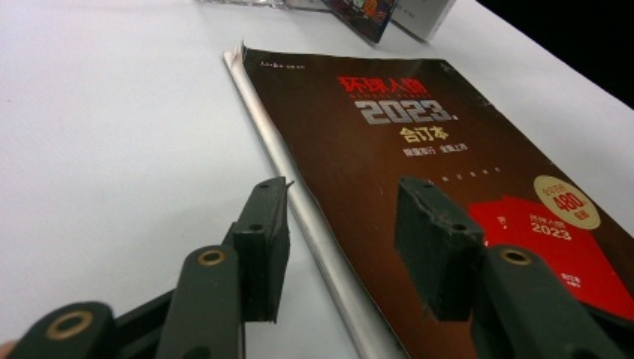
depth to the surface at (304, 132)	18 centimeters
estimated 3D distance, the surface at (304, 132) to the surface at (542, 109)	27 centimeters
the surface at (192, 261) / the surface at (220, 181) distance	9 centimeters
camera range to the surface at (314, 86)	22 centimeters
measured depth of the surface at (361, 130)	20 centimeters
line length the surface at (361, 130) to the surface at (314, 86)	5 centimeters
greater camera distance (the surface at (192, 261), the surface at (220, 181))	the surface at (220, 181)
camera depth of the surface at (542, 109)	32 centimeters
